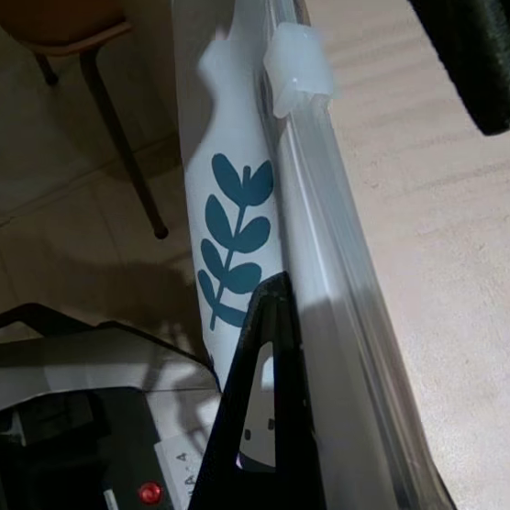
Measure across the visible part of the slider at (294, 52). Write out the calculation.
True size ≈ 1.2 cm
Endpoints: (288, 22), (305, 106)
Apparent size = √((305 − 288)² + (106 − 22)²) = 86 px
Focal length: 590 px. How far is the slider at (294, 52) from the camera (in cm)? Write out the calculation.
Depth = focal length × true size / apparent size = 590 × 1.2 / 86 = 8.2 cm
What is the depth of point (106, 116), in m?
0.761
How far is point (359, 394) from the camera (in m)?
0.067
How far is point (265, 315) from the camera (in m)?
0.105
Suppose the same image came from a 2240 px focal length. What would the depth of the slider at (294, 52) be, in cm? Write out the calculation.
Depth = focal length × true size / apparent size = 2240 × 1.2 / 86 = 31.3 cm
